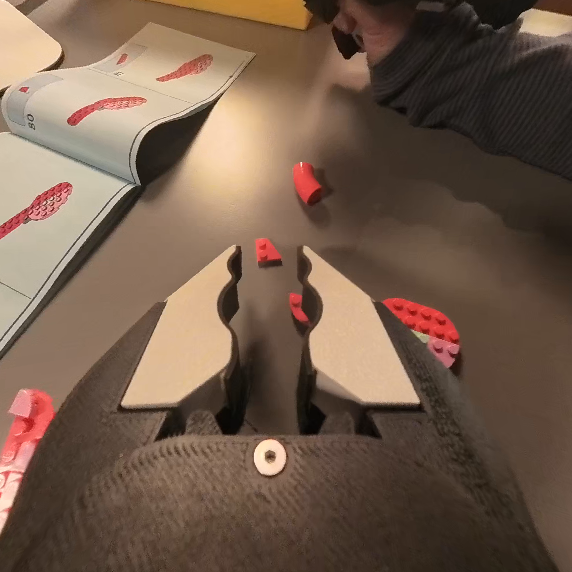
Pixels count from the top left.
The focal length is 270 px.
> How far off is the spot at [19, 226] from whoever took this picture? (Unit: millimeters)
166 mm
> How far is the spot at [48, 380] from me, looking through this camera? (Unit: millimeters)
141 mm
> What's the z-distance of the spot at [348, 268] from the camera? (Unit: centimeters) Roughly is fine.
17 cm
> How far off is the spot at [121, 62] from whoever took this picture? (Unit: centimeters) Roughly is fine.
23 cm
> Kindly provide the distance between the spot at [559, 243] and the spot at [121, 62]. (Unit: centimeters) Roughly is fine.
38 cm
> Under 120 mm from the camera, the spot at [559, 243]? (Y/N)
N
